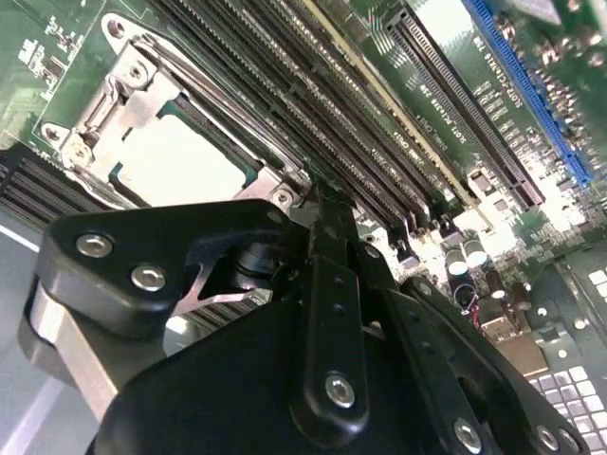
[request] What is the distance between the camera and the point at [519, 305]? (Unit: inches) Number only.
[reply] 6.9
[request] Is the point at [31, 39] or the point at [503, 418] the nearer one?
[reply] point at [503, 418]
[request] From where the camera is, is the point at [306, 282] the more distant one compared to the point at [412, 281]? (Y/N)
[reply] N.
